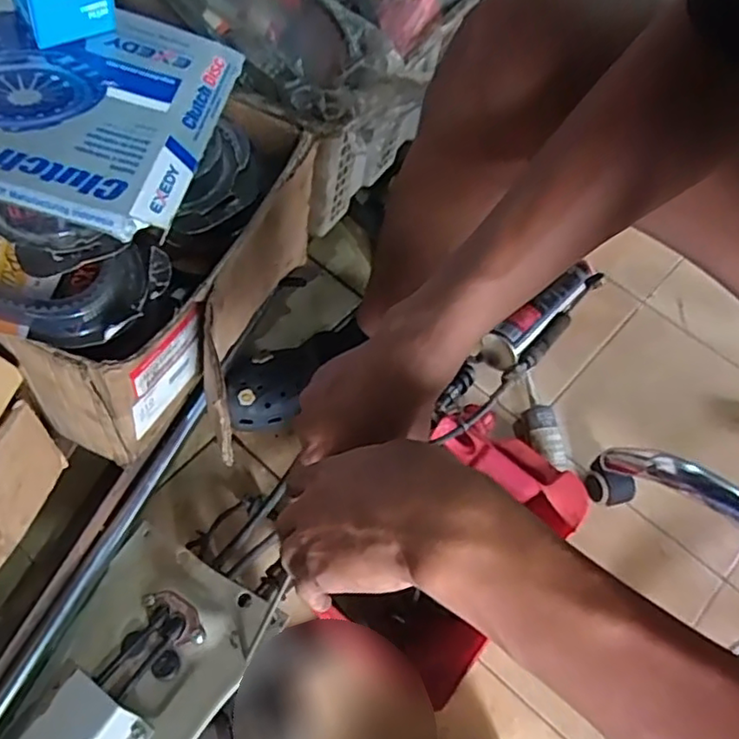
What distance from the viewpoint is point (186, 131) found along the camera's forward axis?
1.899 feet

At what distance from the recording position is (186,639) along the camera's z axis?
584 mm

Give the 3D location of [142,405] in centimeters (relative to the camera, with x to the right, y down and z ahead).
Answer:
(-23.3, 3.8, 60.9)

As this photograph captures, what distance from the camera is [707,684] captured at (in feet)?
0.730

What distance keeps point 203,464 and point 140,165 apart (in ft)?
1.356

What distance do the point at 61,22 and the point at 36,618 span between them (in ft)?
1.907

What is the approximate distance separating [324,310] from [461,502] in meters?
0.735

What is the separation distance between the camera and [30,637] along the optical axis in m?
0.570

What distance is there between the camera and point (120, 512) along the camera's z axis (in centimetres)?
67.6

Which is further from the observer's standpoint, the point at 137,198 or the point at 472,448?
the point at 472,448

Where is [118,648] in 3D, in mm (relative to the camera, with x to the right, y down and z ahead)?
(-261, 292, 587)

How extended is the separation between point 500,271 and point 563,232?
0.037 m

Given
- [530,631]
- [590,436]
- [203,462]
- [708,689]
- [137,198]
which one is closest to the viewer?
[708,689]

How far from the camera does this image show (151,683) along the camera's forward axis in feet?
1.837

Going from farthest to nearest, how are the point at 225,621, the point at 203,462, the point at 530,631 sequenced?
the point at 203,462 → the point at 225,621 → the point at 530,631

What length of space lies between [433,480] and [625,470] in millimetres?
649

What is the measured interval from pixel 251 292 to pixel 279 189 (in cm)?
12.2

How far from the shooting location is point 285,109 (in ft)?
2.318

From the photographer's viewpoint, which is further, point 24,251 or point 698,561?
point 698,561

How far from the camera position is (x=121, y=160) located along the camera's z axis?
1.775 feet

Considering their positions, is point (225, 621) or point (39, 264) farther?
point (225, 621)

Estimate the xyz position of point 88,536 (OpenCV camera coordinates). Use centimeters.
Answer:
(-31.1, 18.5, 63.3)

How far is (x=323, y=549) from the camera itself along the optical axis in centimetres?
31.6
